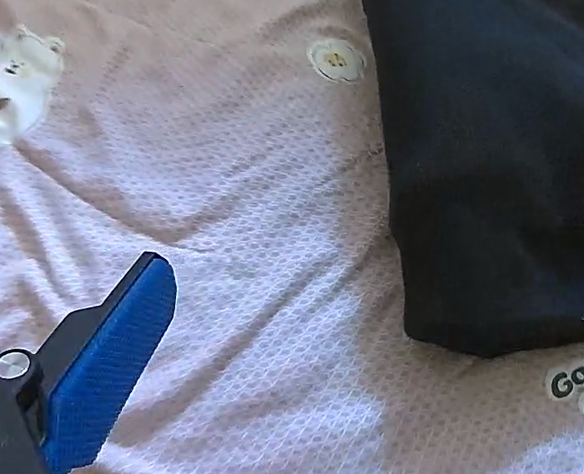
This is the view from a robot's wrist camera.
(1) How far does the camera sit from the spot at (321, 371) (centimeters)? Round it. Just the number.
Solution: 21
(2) Report the depth value at the spot at (193, 157). Use centimeters. Round it. Just the number.
Solution: 25
(3) When you look at this picture and think about how far things are from the camera, which would you say is nearer, the spot at (352, 416) or the spot at (349, 202)?
Solution: spot at (352, 416)
(4) How far is the spot at (160, 422) from the spot at (428, 158) (centimeters)? Round it. Just the number.
Solution: 15
